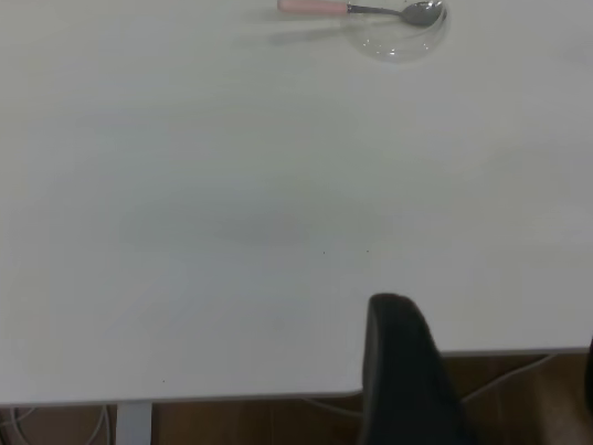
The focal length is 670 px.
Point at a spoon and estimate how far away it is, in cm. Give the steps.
Pixel: (422, 14)
Endpoints: (278, 8), (439, 14)
Apparent size = √((439 - 278)² + (14 - 8)²) = 161 px
Physical size ≈ 13.9 cm
Depth = focal length × physical size / apparent size = 670 × 13.9 / 161 = 57.8 cm
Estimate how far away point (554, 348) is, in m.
0.46
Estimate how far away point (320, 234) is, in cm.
49.4
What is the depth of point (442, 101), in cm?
54.2
